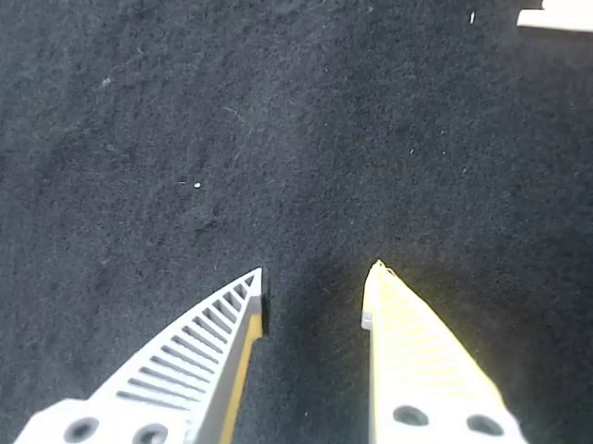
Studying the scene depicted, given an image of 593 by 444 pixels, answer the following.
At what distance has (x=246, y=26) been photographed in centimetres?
16.5

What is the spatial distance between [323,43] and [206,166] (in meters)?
0.063

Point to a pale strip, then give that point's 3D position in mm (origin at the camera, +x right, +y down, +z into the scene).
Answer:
[555,18], at (89, -66, 139)

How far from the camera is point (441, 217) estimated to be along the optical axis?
0.456ft

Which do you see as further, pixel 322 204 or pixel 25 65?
pixel 25 65

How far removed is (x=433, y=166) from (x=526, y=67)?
44 millimetres

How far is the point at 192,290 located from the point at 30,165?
0.300ft

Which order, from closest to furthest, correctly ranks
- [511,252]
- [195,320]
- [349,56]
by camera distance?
[195,320], [511,252], [349,56]

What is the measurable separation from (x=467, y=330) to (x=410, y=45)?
0.323 ft

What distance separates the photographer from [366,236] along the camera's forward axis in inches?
5.65

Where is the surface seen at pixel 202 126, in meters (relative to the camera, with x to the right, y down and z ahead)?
(-0.032, -0.035, 0.163)

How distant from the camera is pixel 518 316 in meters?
0.130

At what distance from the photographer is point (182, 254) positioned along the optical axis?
15.8cm

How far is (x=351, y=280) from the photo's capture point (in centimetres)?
14.2

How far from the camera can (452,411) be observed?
74 millimetres

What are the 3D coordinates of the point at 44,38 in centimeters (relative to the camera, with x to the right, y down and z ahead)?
(-10.6, -7.9, 18.6)

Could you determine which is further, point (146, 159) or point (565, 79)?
point (146, 159)

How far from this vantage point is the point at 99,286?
0.164 metres
